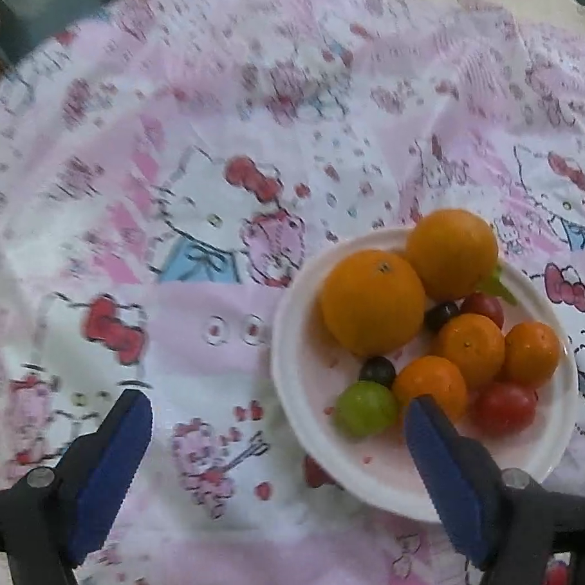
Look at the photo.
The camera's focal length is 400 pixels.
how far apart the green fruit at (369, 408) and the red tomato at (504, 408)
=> ~0.082 meters
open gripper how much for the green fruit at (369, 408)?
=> ~0.035 meters
